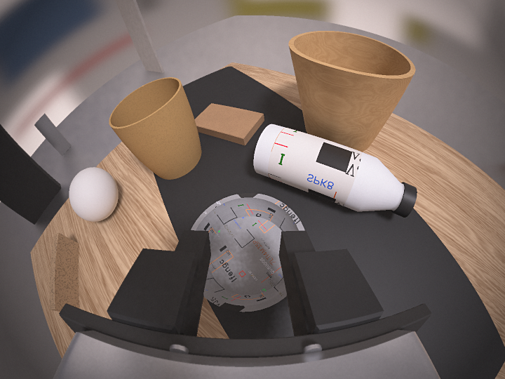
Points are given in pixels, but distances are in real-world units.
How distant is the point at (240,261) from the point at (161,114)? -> 0.144 meters
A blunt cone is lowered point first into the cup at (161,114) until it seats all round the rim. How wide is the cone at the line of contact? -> 0.081 meters
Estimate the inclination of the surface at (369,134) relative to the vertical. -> 10°
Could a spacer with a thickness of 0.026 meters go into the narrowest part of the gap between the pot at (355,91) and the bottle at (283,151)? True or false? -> False
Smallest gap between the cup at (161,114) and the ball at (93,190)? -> 0.042 meters
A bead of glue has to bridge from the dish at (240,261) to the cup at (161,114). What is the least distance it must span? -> 0.069 meters
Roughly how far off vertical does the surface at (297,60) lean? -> 9°
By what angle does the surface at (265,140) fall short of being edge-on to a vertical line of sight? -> 68°
